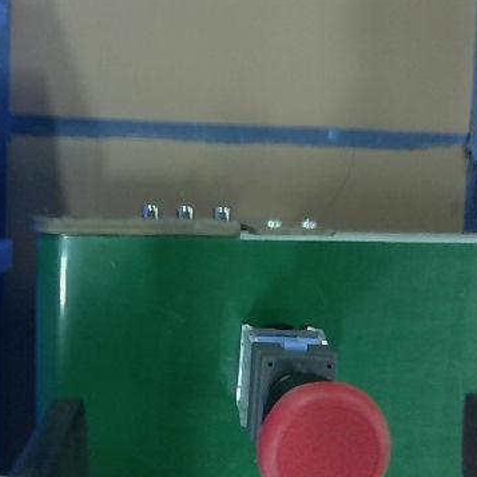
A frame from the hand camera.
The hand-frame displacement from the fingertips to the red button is 1.8 centimeters right, 2.5 centimeters down and 2.4 centimeters forward.
